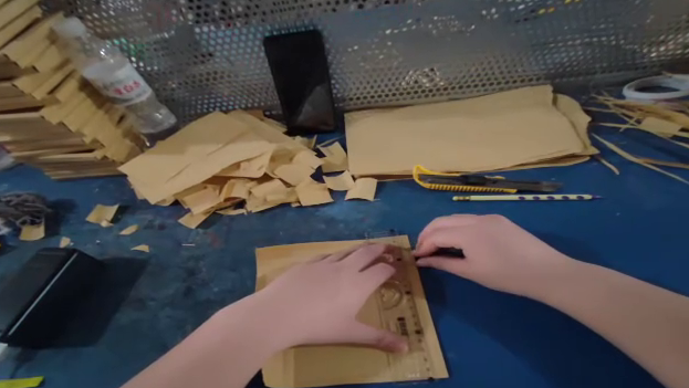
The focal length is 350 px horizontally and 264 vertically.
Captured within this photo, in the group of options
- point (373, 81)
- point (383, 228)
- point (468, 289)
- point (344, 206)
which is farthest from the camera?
point (373, 81)

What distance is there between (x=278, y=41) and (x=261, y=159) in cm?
20.0

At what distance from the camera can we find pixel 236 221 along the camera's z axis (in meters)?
0.443

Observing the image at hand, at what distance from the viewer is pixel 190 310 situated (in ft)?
1.109

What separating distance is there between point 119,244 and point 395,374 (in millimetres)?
391

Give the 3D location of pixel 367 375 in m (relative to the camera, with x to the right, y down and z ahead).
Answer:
(0.020, 0.196, 0.258)

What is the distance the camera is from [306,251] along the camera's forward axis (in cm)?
36.1

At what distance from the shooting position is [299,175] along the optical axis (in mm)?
476

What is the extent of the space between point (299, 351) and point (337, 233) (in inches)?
6.82

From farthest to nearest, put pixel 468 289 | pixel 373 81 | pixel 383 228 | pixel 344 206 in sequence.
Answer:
pixel 373 81
pixel 344 206
pixel 383 228
pixel 468 289

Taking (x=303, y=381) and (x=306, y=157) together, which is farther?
(x=306, y=157)

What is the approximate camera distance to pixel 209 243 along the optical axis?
0.416 m

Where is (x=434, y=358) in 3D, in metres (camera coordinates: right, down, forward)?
(0.076, 0.180, 0.265)

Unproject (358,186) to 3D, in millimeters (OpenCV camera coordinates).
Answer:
(18, -10, 457)

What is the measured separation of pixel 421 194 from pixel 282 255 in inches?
7.63

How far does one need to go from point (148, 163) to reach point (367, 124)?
323 mm

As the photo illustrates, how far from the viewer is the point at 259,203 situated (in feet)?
1.499

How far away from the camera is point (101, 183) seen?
0.564m

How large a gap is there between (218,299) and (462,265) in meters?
0.249

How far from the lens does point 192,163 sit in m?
0.494

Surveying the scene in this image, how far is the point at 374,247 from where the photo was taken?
339 millimetres

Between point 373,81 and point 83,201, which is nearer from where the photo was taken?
point 83,201

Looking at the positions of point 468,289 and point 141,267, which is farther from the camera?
point 141,267
